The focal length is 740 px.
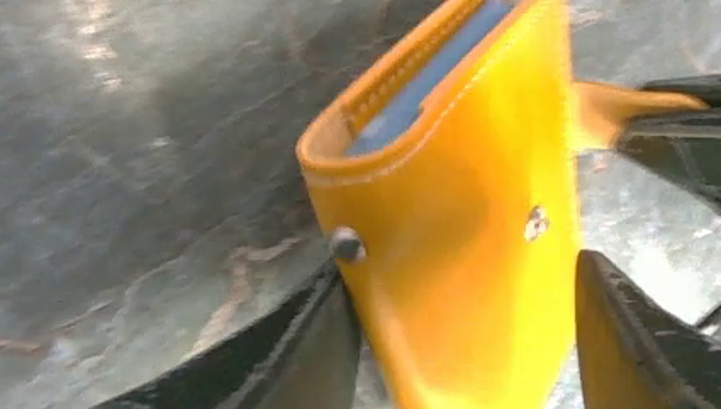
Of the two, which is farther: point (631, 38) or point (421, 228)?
point (631, 38)

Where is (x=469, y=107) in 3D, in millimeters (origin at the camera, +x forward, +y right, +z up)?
(130, 20, 17)

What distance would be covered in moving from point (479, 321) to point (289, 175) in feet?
0.161

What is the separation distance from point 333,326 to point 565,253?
0.083 metres

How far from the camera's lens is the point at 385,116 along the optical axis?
129mm

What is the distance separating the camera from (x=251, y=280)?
0.153m

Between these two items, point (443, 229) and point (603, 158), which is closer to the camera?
point (443, 229)

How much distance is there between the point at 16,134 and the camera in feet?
0.398

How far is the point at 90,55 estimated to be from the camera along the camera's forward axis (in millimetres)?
124

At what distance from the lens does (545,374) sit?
0.600ft

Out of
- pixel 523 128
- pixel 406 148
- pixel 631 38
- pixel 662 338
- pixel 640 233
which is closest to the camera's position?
pixel 662 338

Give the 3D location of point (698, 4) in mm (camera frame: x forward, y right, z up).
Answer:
(224, 110, 65)

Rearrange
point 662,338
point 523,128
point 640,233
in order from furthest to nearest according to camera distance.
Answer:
point 640,233 → point 523,128 → point 662,338

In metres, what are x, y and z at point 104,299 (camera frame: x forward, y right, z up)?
(0.137, -0.044, -0.016)

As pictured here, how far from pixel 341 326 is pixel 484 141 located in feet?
0.141

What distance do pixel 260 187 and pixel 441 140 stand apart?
41mm

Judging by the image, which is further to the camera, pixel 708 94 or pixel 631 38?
pixel 631 38

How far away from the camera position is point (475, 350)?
154 millimetres

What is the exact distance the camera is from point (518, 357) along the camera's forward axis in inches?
6.62

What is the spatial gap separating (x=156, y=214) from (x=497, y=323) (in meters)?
0.073

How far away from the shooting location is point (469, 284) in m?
0.146

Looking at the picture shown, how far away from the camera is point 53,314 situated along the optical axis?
13.3 centimetres
